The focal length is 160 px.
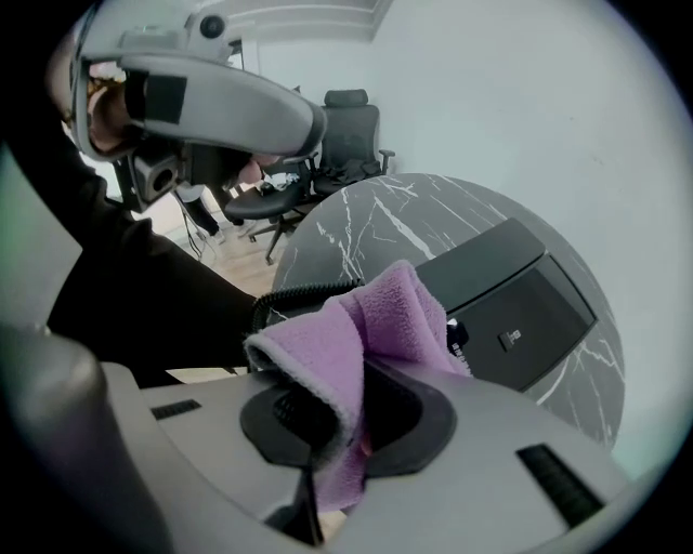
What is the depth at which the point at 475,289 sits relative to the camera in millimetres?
104

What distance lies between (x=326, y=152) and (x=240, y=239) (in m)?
1.101

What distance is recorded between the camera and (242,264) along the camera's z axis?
118.0cm

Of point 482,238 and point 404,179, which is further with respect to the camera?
point 404,179

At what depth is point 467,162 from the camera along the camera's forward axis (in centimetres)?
56.8

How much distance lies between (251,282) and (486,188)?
137.5cm

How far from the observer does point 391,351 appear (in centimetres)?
10.2

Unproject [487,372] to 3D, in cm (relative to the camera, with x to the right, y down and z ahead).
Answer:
(8.8, 6.2, 7.7)

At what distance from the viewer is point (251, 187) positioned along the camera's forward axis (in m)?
1.044

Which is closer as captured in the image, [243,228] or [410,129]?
[410,129]

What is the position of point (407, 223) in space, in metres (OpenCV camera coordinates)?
(0.099, -0.092, 0.270)

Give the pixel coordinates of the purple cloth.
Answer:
[373,319]

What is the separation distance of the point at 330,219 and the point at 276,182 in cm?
105.0

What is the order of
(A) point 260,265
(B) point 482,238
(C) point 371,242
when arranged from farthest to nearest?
(A) point 260,265, (C) point 371,242, (B) point 482,238

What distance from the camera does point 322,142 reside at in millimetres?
1088

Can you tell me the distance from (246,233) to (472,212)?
1.692 m

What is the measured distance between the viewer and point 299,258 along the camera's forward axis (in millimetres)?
221

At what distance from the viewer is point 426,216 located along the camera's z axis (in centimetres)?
28.5
